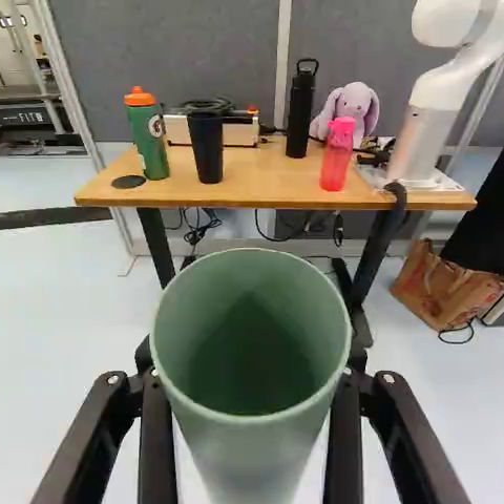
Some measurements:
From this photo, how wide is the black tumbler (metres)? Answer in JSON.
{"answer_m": 0.080}
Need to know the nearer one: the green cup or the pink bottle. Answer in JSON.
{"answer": "green cup"}
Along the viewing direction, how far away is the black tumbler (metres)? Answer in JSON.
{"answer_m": 0.648}
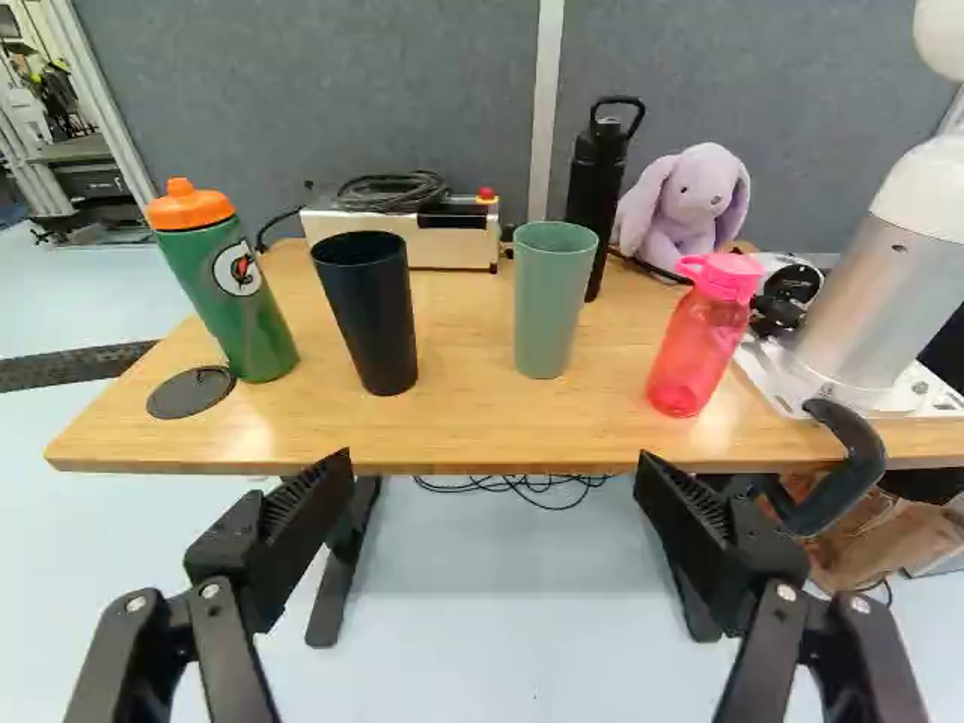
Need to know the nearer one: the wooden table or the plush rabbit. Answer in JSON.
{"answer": "wooden table"}
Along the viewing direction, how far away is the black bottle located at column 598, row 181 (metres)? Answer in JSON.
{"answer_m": 0.479}
